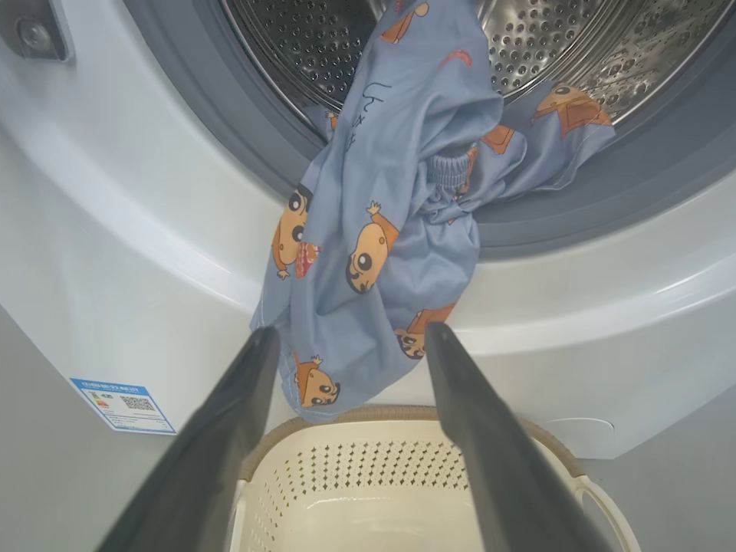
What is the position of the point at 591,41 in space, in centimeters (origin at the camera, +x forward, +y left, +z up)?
(41.4, -25.5, 26.8)

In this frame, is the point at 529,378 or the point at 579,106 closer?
the point at 579,106

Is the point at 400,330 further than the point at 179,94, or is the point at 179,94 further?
the point at 400,330

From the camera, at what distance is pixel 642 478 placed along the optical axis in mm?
425

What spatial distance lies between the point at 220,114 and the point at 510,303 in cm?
21.1

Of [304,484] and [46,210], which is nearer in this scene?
[46,210]

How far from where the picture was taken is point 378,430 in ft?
1.095

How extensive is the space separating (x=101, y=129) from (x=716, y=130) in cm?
29.5

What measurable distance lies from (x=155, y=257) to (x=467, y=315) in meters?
0.204

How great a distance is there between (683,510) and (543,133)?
463 mm

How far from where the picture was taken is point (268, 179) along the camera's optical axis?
0.191 meters

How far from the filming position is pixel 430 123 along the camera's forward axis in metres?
0.173

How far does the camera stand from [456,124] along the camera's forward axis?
176 millimetres

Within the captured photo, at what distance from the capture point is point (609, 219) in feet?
0.679

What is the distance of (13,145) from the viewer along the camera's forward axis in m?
0.163

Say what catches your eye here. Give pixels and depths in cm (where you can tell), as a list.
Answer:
- grey rubber ring (639, 175)
- blue label sticker (120, 404): 35.0 cm

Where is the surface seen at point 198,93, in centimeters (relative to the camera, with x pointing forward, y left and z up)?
(15.8, 7.3, 7.9)

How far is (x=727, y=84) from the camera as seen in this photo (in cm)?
17.7
